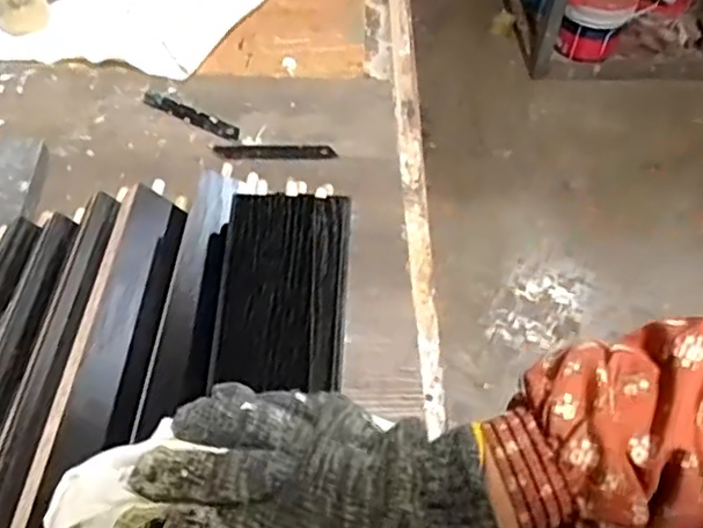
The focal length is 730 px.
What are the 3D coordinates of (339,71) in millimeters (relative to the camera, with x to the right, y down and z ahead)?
(-11, -175, 657)

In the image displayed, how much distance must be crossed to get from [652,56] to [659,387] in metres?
1.915

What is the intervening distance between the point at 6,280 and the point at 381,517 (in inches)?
10.56

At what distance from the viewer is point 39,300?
1.390ft

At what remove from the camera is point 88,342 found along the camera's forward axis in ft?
1.341

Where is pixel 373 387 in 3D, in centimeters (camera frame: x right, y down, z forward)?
(1.4, 7.6, 45.4)

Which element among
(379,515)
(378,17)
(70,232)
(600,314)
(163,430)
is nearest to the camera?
(379,515)

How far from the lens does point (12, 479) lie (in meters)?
0.357

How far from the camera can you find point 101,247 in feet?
1.472

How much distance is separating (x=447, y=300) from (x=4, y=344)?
1199mm

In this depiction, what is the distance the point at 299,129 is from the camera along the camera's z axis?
0.595 m

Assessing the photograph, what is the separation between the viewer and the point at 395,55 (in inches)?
26.69

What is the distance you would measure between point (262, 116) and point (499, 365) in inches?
38.05

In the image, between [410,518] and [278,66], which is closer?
[410,518]

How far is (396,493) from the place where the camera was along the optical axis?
304mm

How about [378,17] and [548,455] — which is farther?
[378,17]

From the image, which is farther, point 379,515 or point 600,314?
point 600,314

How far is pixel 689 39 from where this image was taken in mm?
1976

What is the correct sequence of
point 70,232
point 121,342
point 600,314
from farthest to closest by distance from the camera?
point 600,314 > point 70,232 > point 121,342

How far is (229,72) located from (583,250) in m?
1.214

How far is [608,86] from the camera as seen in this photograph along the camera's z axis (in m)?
2.013

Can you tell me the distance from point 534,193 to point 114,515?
5.226 ft

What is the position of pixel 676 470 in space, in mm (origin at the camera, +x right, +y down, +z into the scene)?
(136, 86, 309)
